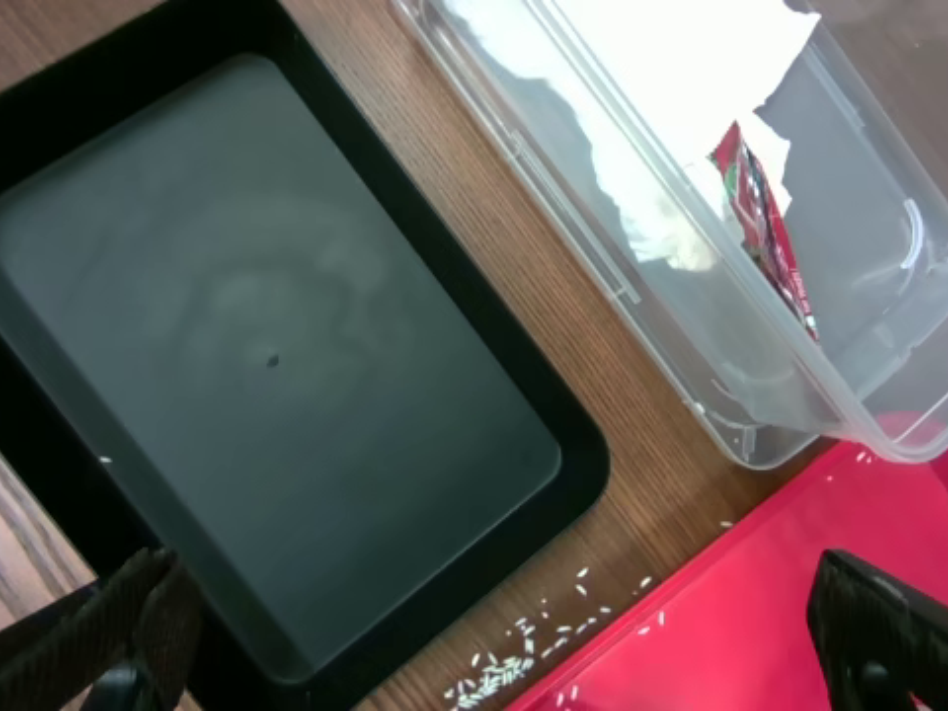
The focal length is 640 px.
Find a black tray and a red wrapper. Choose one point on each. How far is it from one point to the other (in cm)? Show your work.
Black tray: pixel (338, 368), depth ≈ 29.5 cm
Red wrapper: pixel (751, 198), depth ≈ 28.2 cm
Difference in the image plane ≈ 20.0 cm
Depth difference = 29.5 - 28.2 = 1.3 cm
Total distance = √(difference in the image plane² + depth difference²) = √(20.0² + 1.3²) = 20.0 cm
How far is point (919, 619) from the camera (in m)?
0.071
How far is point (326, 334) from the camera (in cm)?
29.6
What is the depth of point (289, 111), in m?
0.302
